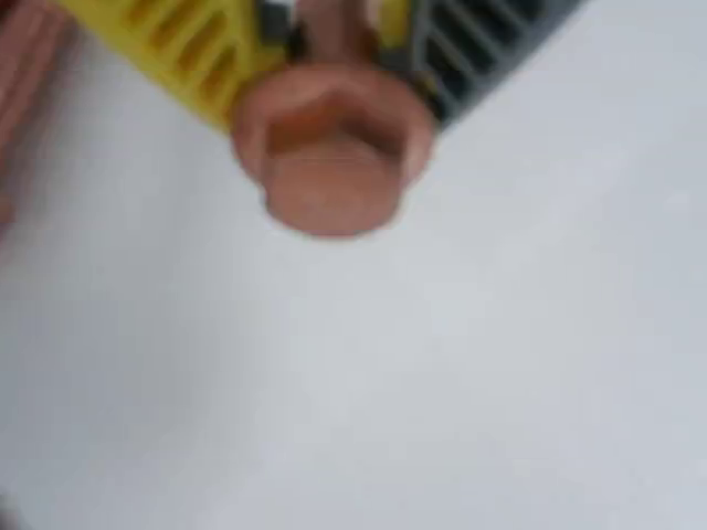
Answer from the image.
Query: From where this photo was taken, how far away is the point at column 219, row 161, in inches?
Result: 7.5 inches
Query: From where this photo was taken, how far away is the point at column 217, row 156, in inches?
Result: 7.5 inches
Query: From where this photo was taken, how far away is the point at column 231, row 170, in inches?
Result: 7.5 inches
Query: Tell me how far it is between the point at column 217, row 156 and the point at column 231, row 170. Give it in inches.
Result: 0.3 inches
